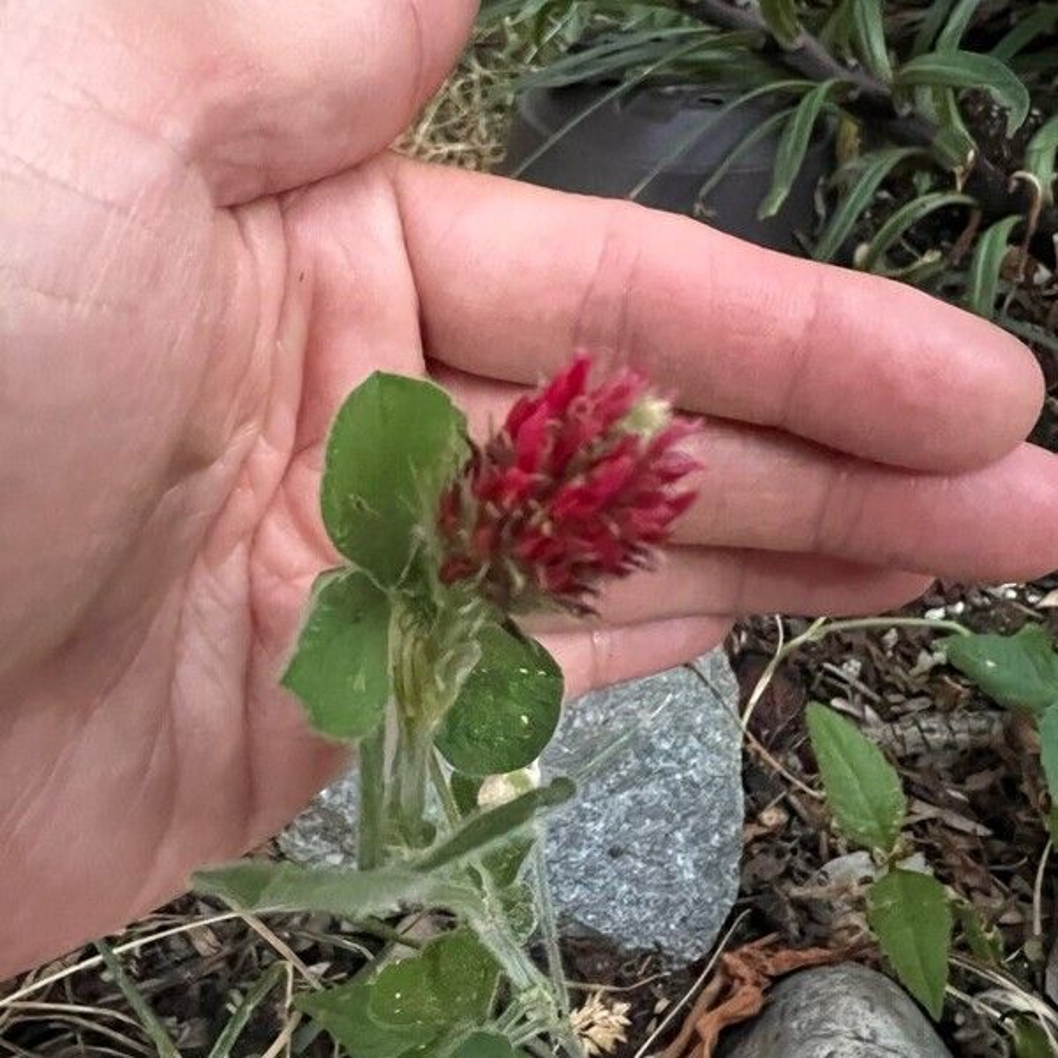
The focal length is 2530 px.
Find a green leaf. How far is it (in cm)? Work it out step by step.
Location: (332, 889)
Edges: (194, 882), (476, 896)
Apparent size = √((476 - 194)² + (896 - 882)²) = 282 px
True size ≈ 3.0 cm
Distance = focal length × true size / apparent size = 2530 × 3.0 / 282 = 26.9 cm
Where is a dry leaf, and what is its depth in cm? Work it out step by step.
Location: (741, 991)
Edges: (662, 1057), (847, 949)
Apparent size = √((847 - 662)² + (1057 - 949)²) = 214 px
True size ≈ 3.5 cm
Distance = focal length × true size / apparent size = 2530 × 3.5 / 214 = 41.4 cm
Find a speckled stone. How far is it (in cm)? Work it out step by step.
Location: (623, 813)
Edges: (291, 856), (739, 796)
Apparent size = √((739 - 291)² + (856 - 796)²) = 452 px
True size ≈ 7.6 cm
Distance = focal length × true size / apparent size = 2530 × 7.6 / 452 = 42.5 cm
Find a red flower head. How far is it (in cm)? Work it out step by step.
Location: (566, 492)
Edges: (447, 582), (667, 404)
Apparent size = √((667 - 447)² + (582 - 404)²) = 283 px
True size ≈ 2.9 cm
Distance = focal length × true size / apparent size = 2530 × 2.9 / 283 = 25.9 cm
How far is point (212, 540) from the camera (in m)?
0.348
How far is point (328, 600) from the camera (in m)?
0.266
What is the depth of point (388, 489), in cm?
26.5
